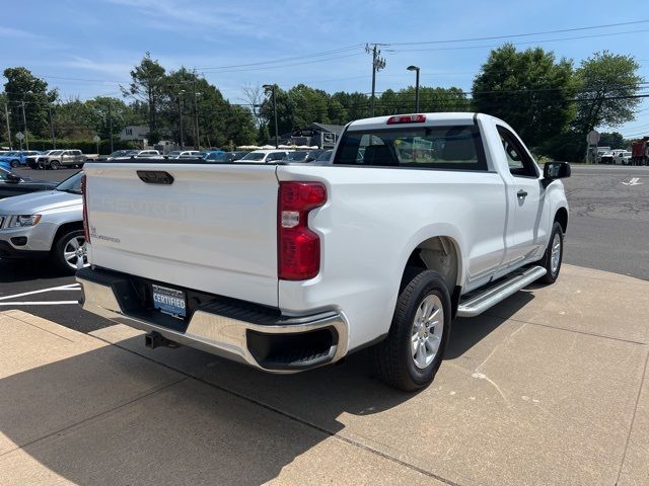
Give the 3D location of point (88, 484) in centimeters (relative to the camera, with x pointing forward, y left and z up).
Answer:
(267, 121, -124)

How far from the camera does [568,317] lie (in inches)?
209

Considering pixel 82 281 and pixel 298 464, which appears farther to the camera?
pixel 82 281

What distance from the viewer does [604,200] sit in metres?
17.9

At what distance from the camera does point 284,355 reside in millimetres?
2736

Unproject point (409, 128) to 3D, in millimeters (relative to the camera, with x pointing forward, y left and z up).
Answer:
(4996, -815, 1108)

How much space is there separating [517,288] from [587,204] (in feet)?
46.7

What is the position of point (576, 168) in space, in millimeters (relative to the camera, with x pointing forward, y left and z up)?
(38125, -18515, 5476)

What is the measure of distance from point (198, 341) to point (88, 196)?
153cm

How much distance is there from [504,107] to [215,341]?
6614 cm

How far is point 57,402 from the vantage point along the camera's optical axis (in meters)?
3.56

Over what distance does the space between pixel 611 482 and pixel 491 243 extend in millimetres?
2115

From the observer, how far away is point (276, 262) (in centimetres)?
264

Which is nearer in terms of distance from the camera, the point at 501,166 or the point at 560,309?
the point at 501,166

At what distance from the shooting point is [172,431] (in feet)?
10.4

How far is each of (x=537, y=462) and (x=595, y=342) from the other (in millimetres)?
2163

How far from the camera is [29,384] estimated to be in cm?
385

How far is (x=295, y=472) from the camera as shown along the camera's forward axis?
2.75 meters

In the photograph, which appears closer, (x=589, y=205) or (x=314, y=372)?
(x=314, y=372)

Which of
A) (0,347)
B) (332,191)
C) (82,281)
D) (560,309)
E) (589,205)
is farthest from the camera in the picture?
(589,205)

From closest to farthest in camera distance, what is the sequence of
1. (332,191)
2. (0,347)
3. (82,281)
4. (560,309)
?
(332,191), (82,281), (0,347), (560,309)

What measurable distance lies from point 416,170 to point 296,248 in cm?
124

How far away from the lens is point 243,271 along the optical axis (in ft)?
9.12
